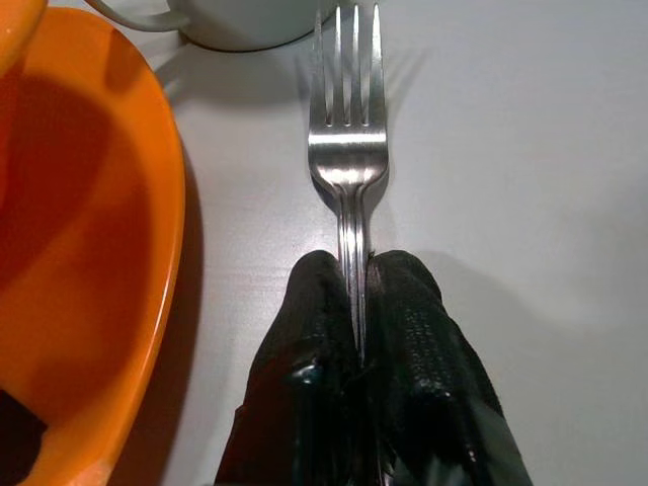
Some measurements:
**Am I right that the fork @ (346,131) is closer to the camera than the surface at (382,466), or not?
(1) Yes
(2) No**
(2)

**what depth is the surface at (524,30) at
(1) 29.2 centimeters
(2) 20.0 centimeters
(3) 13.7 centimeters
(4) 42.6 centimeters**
(3)

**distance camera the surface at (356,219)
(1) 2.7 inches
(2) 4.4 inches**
(2)

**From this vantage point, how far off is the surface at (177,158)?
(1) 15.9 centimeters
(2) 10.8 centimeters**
(2)

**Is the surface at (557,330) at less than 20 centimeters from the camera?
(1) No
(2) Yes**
(2)

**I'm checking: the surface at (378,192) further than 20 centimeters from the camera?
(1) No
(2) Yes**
(1)

